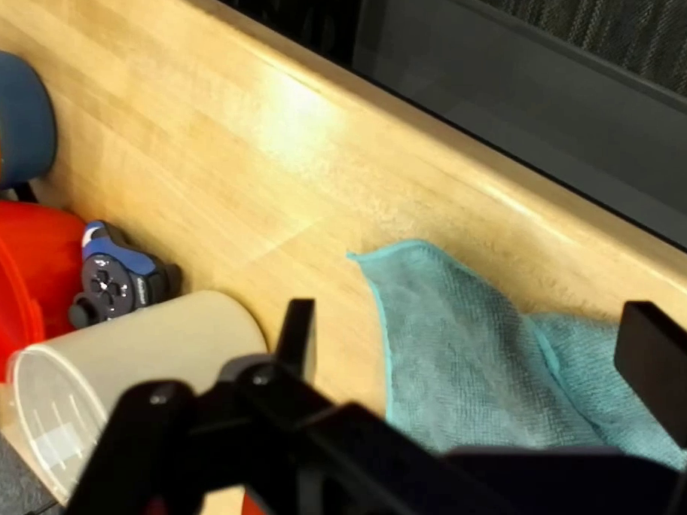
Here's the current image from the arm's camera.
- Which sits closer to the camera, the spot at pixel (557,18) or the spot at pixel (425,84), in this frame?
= spot at pixel (557,18)
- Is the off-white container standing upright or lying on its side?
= Lying on its side
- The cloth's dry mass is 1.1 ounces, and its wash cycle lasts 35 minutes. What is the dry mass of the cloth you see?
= 1.1 ounces
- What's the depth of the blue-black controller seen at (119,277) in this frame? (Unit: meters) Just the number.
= 0.369
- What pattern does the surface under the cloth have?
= Light wood grain
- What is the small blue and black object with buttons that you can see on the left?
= It is a game controller.
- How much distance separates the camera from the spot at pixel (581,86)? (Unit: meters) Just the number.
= 1.155
